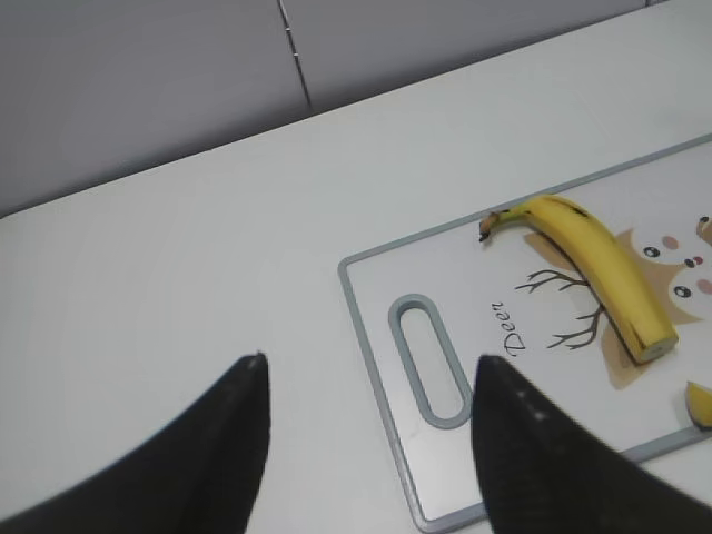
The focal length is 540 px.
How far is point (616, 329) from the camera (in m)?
0.403
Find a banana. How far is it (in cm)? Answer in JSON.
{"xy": [641, 322], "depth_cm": 37.0}
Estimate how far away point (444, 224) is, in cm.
49.0
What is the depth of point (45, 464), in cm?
43.6
